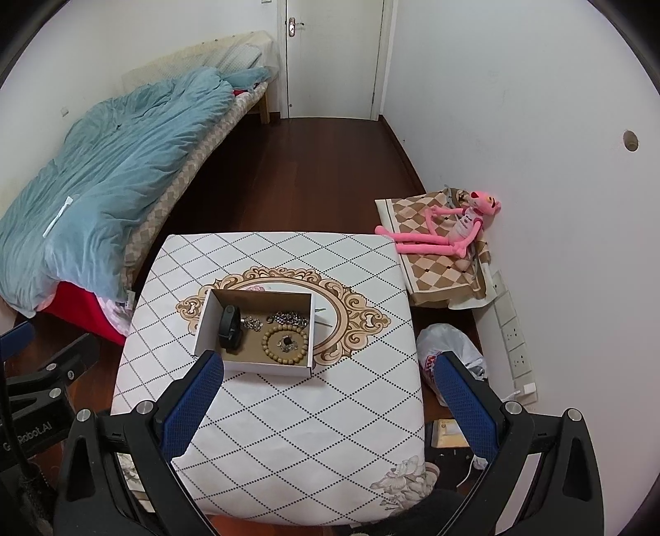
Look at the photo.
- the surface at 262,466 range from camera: 30.1 cm
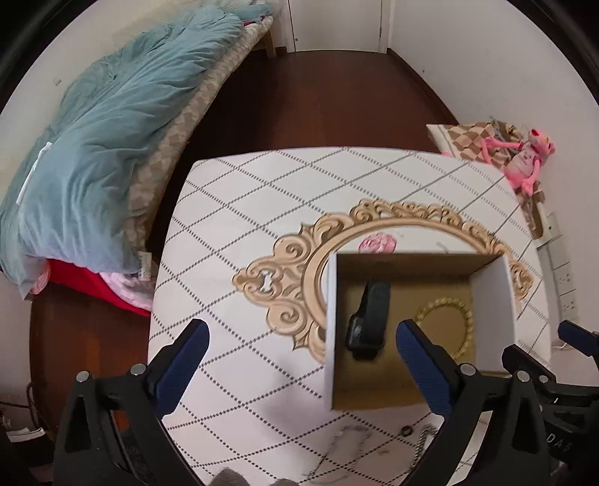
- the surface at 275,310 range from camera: 23.4 cm
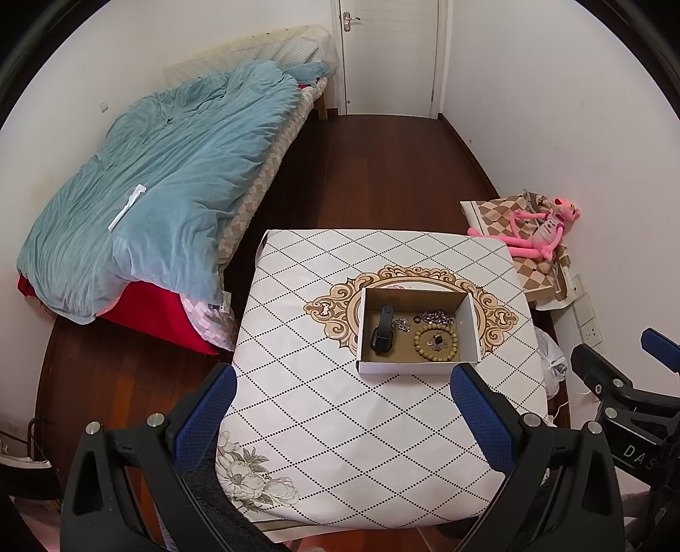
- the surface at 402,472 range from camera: 31.0 cm
